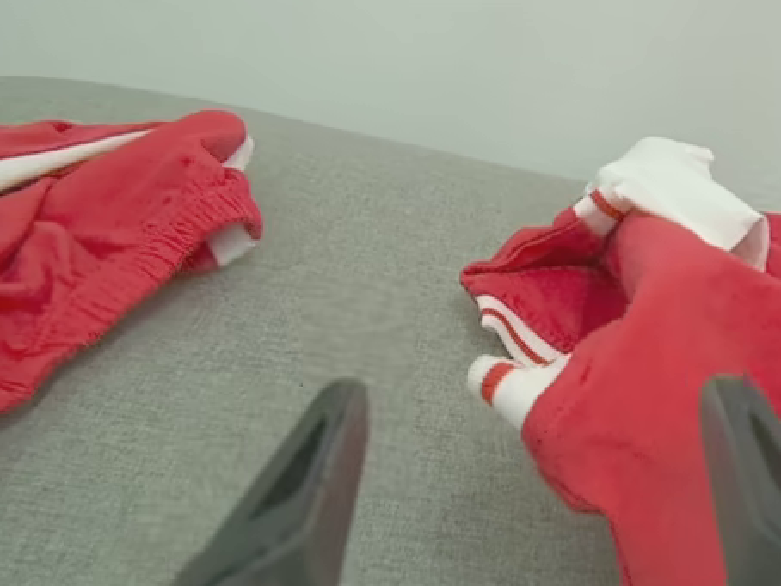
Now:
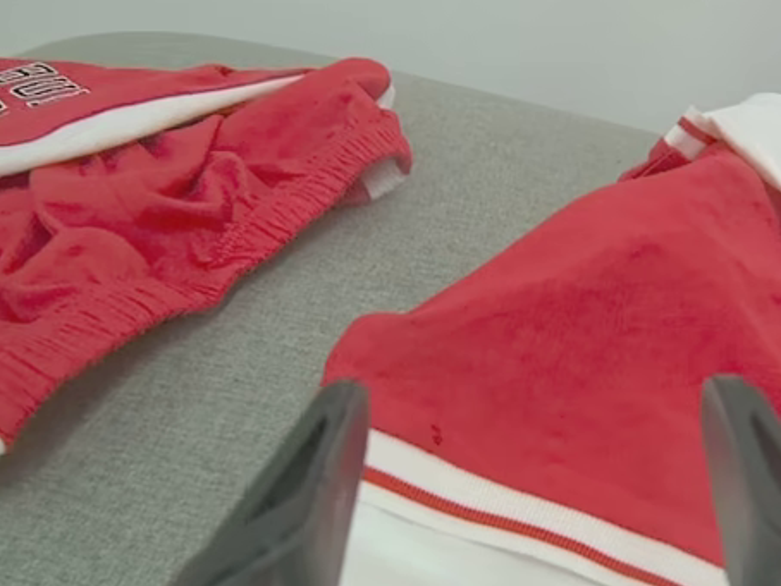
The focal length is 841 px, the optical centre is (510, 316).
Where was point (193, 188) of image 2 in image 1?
[10, 265]
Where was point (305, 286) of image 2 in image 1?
[136, 371]
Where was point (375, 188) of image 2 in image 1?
[224, 254]
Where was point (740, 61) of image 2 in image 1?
[629, 96]
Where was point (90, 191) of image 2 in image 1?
out of view
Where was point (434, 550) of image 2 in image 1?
out of view
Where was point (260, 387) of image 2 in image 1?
[73, 495]
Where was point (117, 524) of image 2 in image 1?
out of view
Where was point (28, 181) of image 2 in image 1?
out of view
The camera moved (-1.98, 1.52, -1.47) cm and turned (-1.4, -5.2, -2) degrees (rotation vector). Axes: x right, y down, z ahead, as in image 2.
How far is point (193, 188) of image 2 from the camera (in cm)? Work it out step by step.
Same point in image 1: (10, 265)
Lens distortion: small
Corrected for the turn = (10, 265) rotated by (1.4, 5.2, 2) degrees = (110, 232)
Shift in x = 110 − 193 = -83 px
Pixels from centre = 110 − 510 = -400 px
Depth = (focal length × move right − pixels from centre × move ahead) / shift = (841 × (-1.98) − (-400) × (-1.47)) / (-83) = (-1665.18 − 588) / (-83) = -2253.18 / (-83) = 27.1 cm
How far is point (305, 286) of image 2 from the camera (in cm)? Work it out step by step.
Same point in image 1: (136, 371)
Lens distortion: small
Corrected for the turn = (136, 371) rotated by (1.4, 5.2, 2) degrees = (223, 338)
Shift in x = 223 − 305 = -82 px
Pixels from centre = 223 − 510 = -287 px
Depth = (focal length × move right − pixels from centre × move ahead) / shift = (841 × (-1.98) − (-287) × (-1.47)) / (-82) = (-1665.18 − 421.89) / (-82) = -2087.07 / (-82) = 25.5 cm
